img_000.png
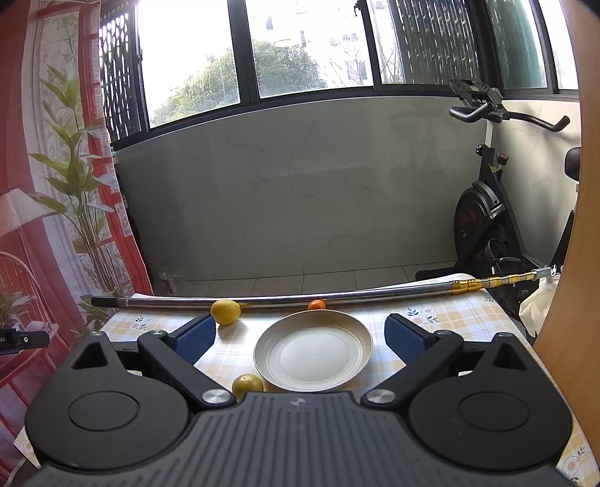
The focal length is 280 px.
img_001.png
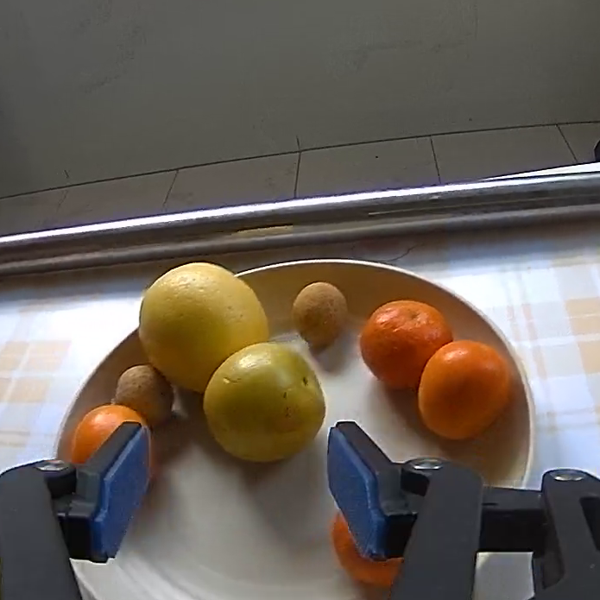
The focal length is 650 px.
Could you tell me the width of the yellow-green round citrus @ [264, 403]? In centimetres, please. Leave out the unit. 4.7
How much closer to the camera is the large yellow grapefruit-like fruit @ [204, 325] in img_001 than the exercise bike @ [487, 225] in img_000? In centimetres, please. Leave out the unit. 69.1
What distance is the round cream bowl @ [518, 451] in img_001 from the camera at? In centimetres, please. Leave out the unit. 21.0
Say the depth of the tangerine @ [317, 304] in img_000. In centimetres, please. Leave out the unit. 53.8
